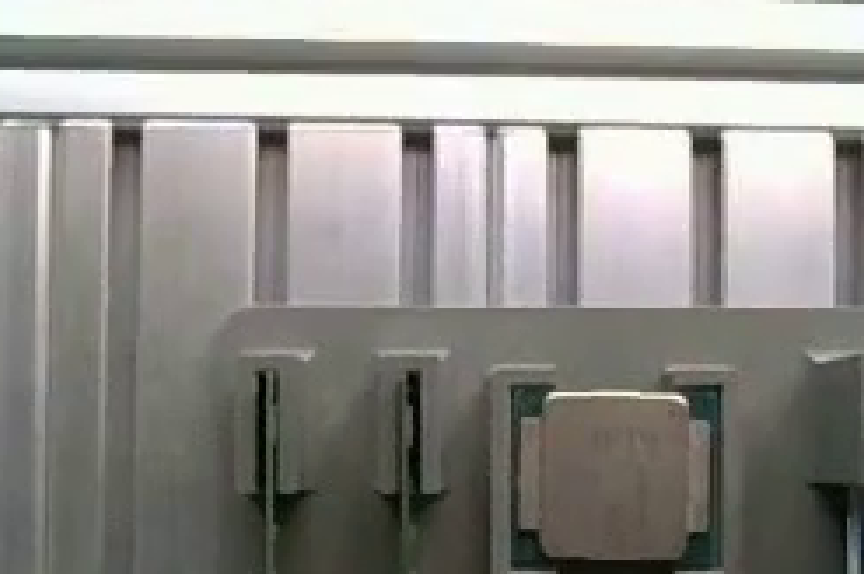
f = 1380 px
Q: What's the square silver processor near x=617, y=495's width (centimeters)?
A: 4.4 centimeters
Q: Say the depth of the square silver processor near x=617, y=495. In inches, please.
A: 14.0 inches
